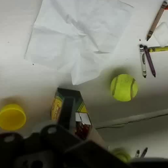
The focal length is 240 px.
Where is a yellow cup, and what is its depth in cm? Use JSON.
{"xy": [11, 117], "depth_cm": 51.8}
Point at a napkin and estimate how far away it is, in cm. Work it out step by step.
Location: (80, 23)
Endpoints: (39, 10), (114, 49)
Size in the image = √((114 - 39)² + (49 - 10)²) = 85 px
Physical size ≈ 17.9 cm
Distance from the camera = focal length · physical size / size in the image = 240 · 17.9 / 85 = 50.5 cm
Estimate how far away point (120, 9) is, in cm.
49.2
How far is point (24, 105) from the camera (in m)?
0.545
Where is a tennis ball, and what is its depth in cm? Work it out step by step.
Location: (124, 87)
Endpoints: (110, 87), (138, 87)
Size in the image = 138 - 110 = 28 px
Physical size ≈ 6.2 cm
Distance from the camera = focal length · physical size / size in the image = 240 · 6.2 / 28 = 53.1 cm
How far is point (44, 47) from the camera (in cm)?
49.0
